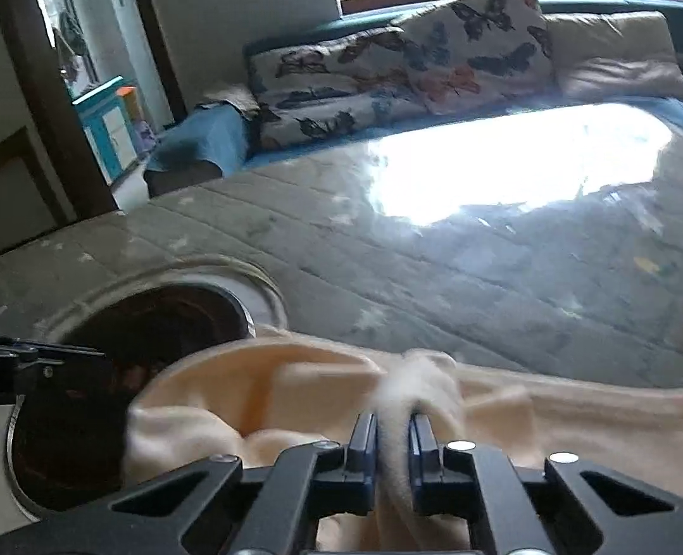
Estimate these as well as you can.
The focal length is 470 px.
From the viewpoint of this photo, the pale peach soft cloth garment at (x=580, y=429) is 19.1 cm away.
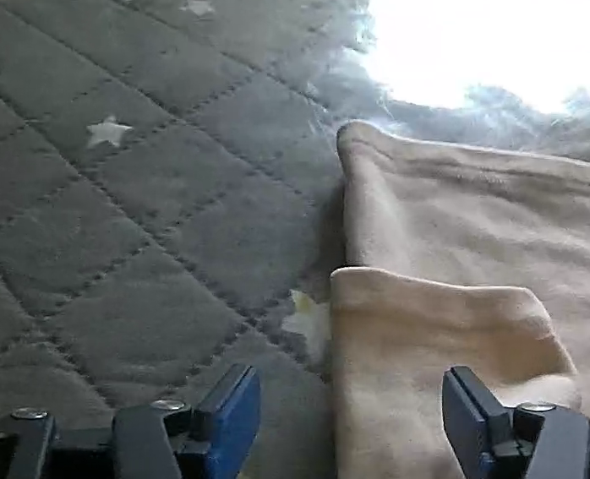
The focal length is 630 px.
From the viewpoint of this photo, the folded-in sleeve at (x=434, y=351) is 18.0 cm away.
